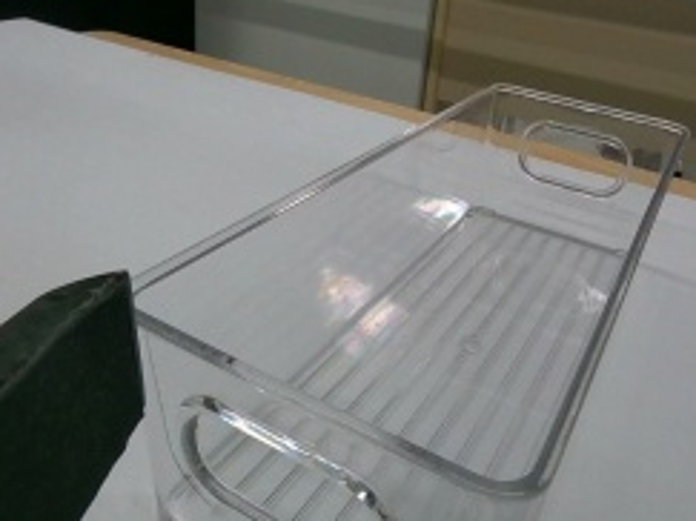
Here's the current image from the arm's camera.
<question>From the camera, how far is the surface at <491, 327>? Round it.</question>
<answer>Somewhere near 26 centimeters.</answer>
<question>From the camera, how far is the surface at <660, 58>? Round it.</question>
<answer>Somewhere near 128 centimeters.</answer>
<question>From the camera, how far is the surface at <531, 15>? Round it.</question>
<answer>Somewhere near 138 centimeters.</answer>
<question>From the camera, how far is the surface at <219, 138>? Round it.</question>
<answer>Somewhere near 43 centimeters.</answer>
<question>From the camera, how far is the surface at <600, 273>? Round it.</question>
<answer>Somewhere near 31 centimeters.</answer>
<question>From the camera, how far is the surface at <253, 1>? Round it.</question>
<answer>Somewhere near 174 centimeters.</answer>
